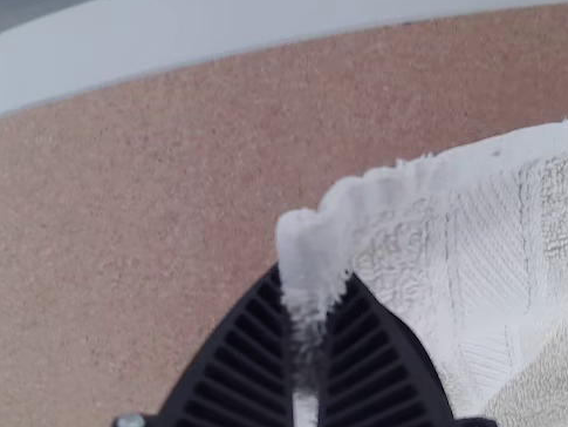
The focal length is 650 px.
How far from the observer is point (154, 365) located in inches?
9.23

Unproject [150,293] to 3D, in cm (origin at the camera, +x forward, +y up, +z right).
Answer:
(23.9, -3.0, -5.1)

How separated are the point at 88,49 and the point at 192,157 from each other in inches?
2.76

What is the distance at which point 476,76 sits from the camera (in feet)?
0.805

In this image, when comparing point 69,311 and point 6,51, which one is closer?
point 69,311

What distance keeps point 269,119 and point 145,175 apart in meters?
0.053

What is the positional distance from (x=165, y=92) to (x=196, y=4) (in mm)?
41

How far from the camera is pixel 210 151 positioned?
0.246m

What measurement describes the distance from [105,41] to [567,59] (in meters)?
0.197

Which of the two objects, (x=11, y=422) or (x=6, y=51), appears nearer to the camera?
(x=11, y=422)

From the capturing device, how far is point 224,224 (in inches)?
9.51

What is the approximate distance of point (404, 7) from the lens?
9.93 inches

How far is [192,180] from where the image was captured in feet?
0.803

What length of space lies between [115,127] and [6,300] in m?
0.085

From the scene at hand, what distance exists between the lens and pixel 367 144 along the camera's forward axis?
0.243m

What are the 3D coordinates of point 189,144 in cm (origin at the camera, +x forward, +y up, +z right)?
(24.7, 2.6, -3.7)

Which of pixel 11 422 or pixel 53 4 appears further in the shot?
pixel 53 4

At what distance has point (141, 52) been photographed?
0.839 ft

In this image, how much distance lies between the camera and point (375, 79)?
0.811ft

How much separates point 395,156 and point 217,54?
82mm

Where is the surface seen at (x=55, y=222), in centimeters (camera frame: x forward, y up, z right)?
(24.6, -0.3, -9.2)
